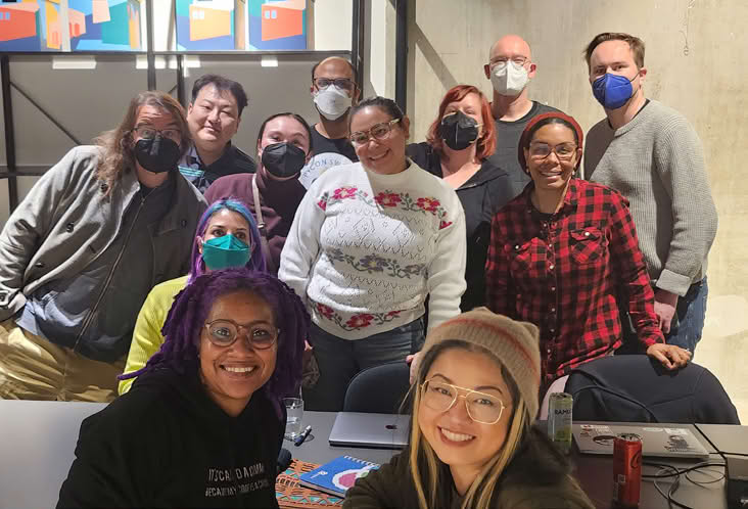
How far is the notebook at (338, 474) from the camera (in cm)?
176.4
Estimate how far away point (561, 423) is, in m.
1.966
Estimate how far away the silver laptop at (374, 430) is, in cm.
203.9
